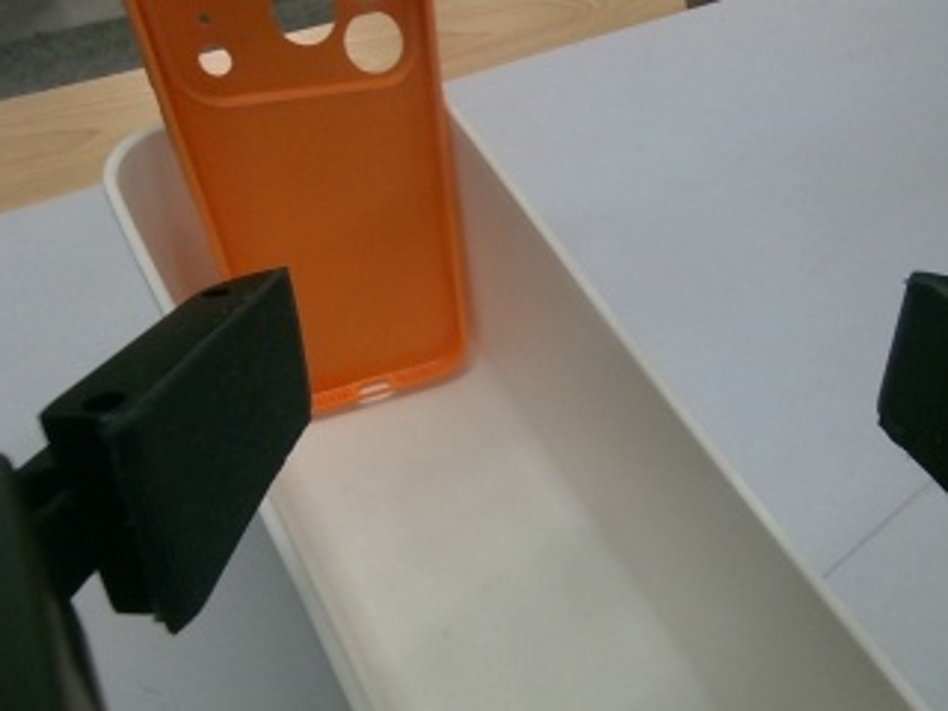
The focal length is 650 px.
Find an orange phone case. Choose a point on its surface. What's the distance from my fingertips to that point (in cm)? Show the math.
Where the fingertips would meet: at (582, 328), depth ≈ 10.8 cm
Orange phone case: at (306, 134), depth ≈ 18.9 cm
Forward = object depth - fingertip depth = 18.9 - 10.8 = 8.1 cm
Right of the fingertips ≈ -7.8 cm
Down from the fingertips ≈ -6.1 cm
Total distance = √(forward² + right² + down²) = √(8.1² + (-7.8)² + (-6.1)²) = 12.8 cm
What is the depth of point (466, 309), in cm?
24.5
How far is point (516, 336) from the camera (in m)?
0.219
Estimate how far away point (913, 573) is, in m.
0.244
